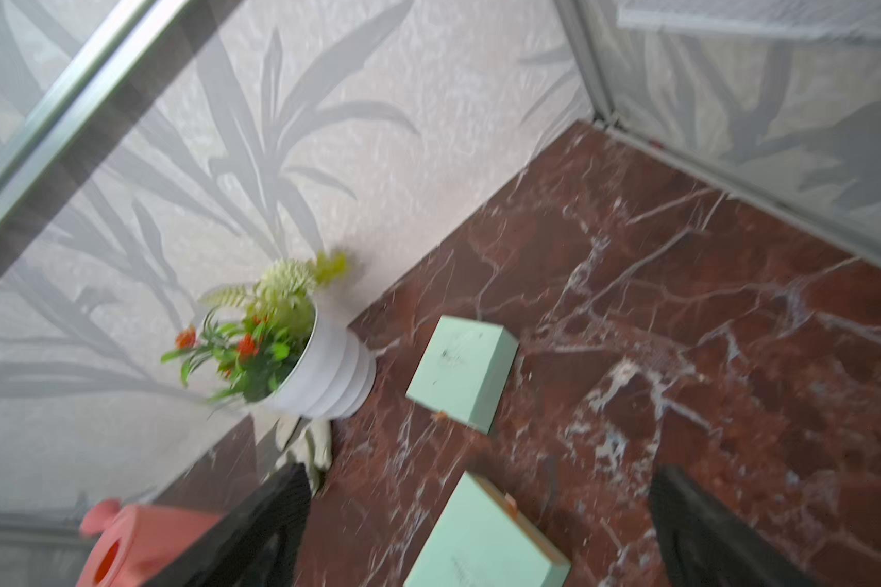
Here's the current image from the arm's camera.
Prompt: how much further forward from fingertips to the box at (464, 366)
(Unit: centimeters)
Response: Looks like 21.3 centimeters.

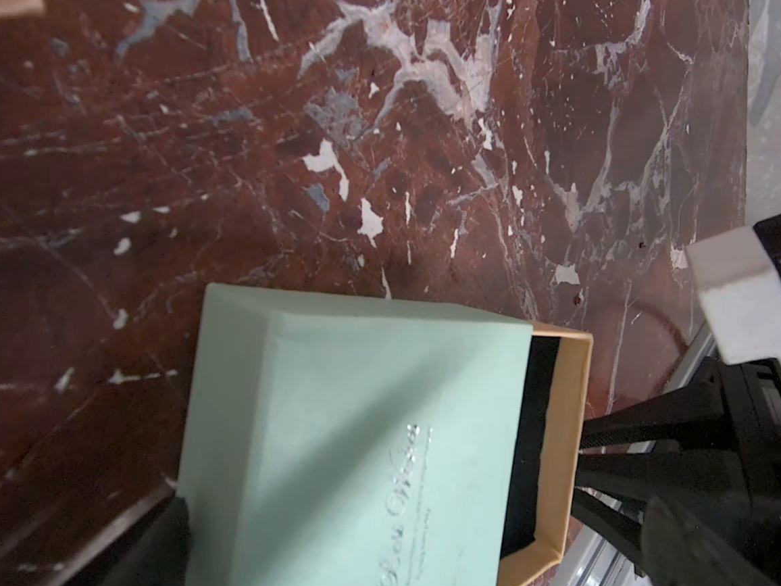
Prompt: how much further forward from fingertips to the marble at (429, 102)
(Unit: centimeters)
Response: Looks like 10.2 centimeters.

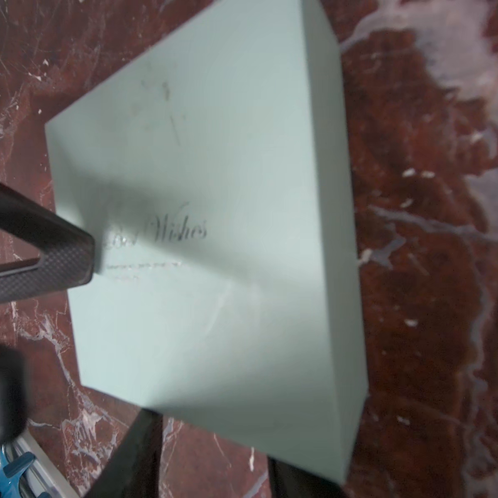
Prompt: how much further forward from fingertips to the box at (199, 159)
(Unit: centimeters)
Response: Looks like 0.7 centimeters.

